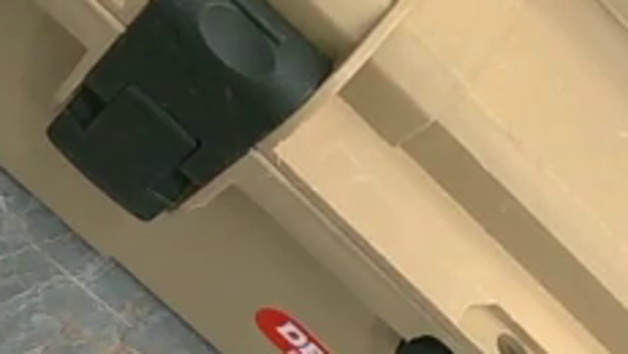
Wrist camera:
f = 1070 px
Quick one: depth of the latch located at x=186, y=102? 31.4 cm
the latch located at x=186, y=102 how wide 5.0 cm
